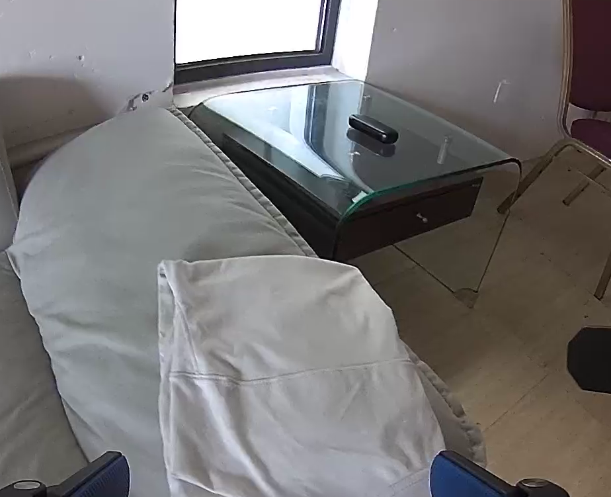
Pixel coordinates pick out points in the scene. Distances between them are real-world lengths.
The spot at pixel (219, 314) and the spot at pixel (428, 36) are 1.112 meters apart.
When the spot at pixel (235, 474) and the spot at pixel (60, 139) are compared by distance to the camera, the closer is the spot at pixel (235, 474).
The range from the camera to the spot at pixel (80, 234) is 0.565 meters.
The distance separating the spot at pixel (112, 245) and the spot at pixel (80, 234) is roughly 0.061 meters.
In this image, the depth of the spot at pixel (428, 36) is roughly 1.234 meters.
